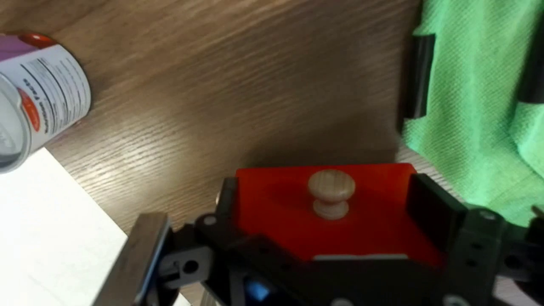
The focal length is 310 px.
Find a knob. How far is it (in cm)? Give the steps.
Position in the image: (331, 185)
Endpoints: (331, 169), (331, 219)
Apparent size = 219 - 169 = 50 px
Actual size ≈ 2.7 cm
Depth = focal length * actual size / apparent size = 310 * 2.7 / 50 = 16.7 cm
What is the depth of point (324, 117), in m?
0.208
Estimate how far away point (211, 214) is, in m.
0.116
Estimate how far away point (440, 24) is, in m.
0.165
